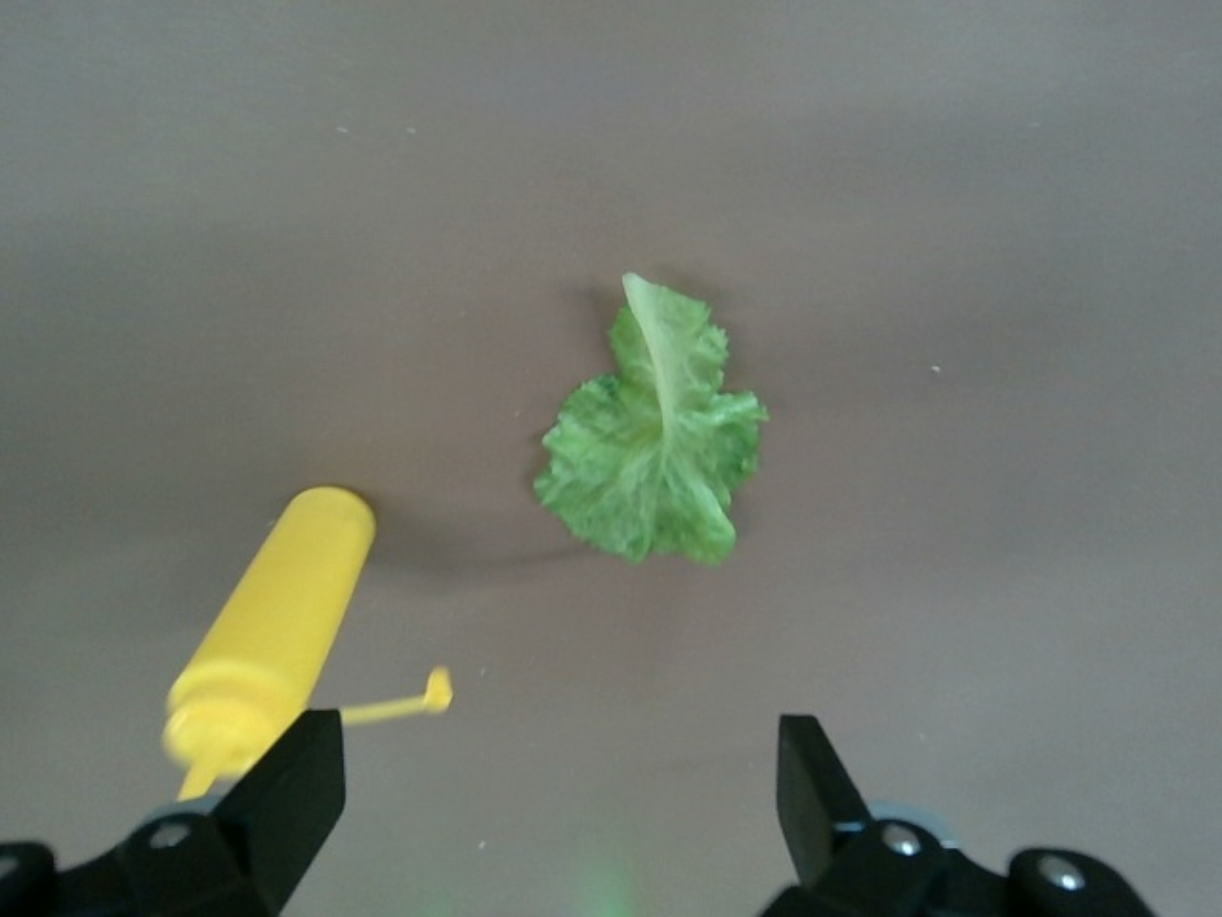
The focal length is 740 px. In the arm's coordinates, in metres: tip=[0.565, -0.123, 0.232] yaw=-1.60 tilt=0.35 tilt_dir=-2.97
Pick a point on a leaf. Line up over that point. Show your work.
Leaf: at (653, 449)
Where the gripper would land: (556, 377)
Gap right in the picture: about 0.047 m
Gap up in the picture: about -0.034 m
Picture right, in the arm's axes = (cos(yaw), sin(yaw)) = (cos(-1.60), sin(-1.60)) = (-0.029, -1.000)
Picture up, in the arm's axes = (-sin(yaw), cos(yaw)) = (1.000, -0.029)
Move = gap right * picture right + gap up * picture up = 0.047 * (-0.029, -1.000) + (-0.034) * (1.000, -0.029) = (-0.035, -0.046) m
New position = tip + move = (0.565, -0.123) + (-0.035, -0.046) = (0.530, -0.169) m
Length of the move = sqrt((-0.035)^2 + (-0.046)^2) = 0.058 m
Lined up before moving (within 0.02 m)? 0.058 >= 0.02, so no
